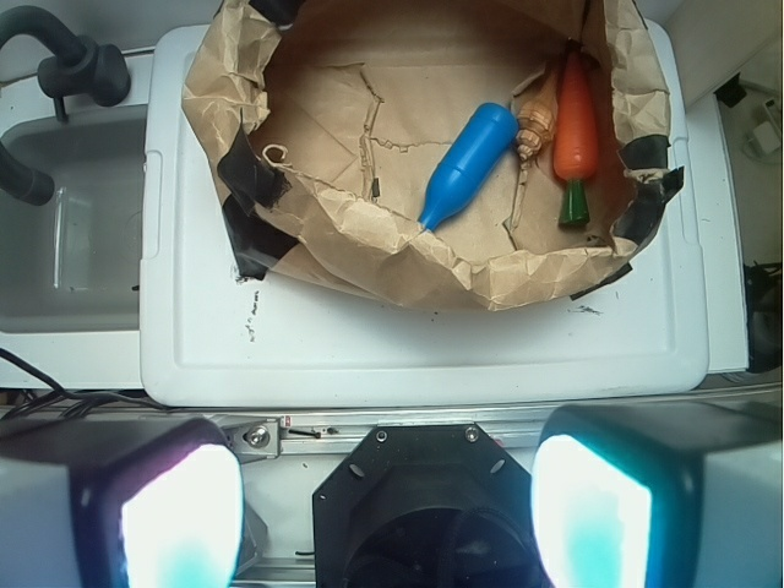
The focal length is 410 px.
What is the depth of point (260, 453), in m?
0.271
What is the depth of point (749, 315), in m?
0.274
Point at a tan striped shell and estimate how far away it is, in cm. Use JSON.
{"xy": [535, 120], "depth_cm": 26.6}
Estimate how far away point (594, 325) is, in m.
0.277
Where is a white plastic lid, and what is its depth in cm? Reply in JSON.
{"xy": [417, 349], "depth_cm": 27.8}
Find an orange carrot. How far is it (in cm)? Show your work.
Position in the image: (576, 123)
Edge pixels: (554, 139), (597, 139)
Span in pixels = 597 - 554 = 43 px
Physical span ≈ 2.8 cm
Depth = focal length · physical span / span in pixels = 410 · 2.8 / 43 = 26.7 cm
